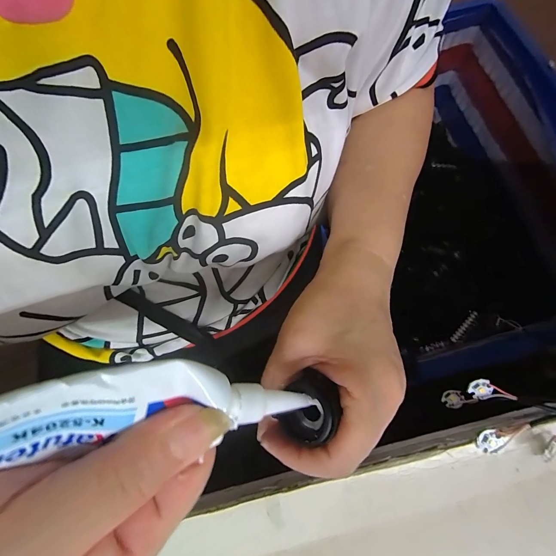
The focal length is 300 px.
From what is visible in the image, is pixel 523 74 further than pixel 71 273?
Yes

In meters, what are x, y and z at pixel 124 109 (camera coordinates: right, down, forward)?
(-0.072, -0.079, 0.138)

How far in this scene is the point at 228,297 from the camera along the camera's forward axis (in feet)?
0.80

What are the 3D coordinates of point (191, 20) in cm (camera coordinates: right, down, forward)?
(-3.4, -10.0, 11.4)

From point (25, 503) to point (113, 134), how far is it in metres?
0.15

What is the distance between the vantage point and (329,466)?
127 mm

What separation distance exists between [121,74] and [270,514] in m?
0.24

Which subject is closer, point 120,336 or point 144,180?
point 144,180

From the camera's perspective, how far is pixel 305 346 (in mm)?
146

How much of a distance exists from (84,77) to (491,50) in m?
1.07

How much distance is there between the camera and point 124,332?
23.6cm

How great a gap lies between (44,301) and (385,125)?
25.5 centimetres

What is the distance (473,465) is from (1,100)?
0.994ft

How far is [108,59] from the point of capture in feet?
0.41

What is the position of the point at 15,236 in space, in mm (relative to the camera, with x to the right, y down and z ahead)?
(-131, -20, 147)

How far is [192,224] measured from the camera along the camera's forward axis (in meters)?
0.17

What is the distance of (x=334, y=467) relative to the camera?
0.415 ft

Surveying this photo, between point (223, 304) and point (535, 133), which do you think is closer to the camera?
point (223, 304)

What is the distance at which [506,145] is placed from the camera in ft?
2.67

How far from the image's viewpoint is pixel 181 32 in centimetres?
12.1

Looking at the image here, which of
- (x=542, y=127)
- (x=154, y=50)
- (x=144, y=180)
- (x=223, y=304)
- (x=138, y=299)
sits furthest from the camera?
(x=542, y=127)

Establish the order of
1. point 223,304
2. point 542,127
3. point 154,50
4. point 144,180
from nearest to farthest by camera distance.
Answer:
1. point 154,50
2. point 144,180
3. point 223,304
4. point 542,127

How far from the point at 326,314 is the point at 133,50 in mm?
143
